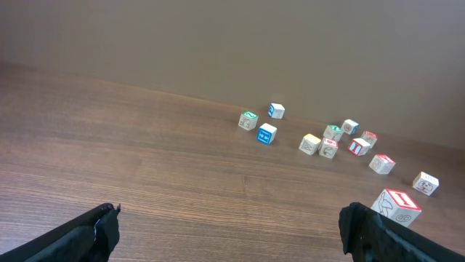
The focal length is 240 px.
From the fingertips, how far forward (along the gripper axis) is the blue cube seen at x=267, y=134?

Roughly 367 mm.

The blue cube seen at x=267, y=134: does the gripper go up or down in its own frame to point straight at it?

Down.

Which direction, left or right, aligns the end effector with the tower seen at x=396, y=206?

Right.

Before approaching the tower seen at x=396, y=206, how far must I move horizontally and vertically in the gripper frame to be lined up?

192 mm right, 127 mm down.

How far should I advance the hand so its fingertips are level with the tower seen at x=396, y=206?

Roughly 138 mm.

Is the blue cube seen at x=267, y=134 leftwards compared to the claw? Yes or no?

No.

